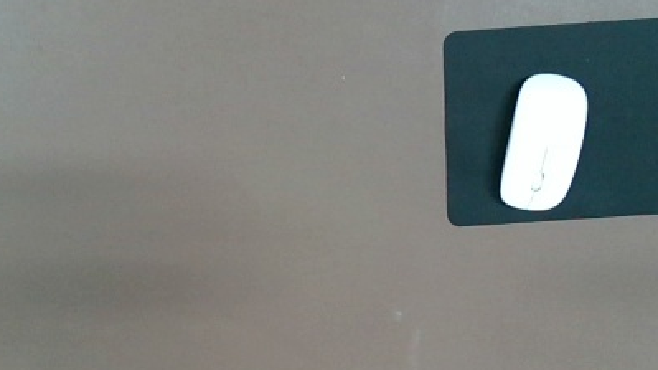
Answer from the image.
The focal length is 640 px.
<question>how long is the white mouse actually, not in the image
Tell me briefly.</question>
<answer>Best guess, 4.4 inches.</answer>
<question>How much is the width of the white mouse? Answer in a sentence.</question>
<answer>I'd estimate 2.2 inches.</answer>
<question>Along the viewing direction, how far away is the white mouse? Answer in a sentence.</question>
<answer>Its depth is about 20.3 inches.</answer>
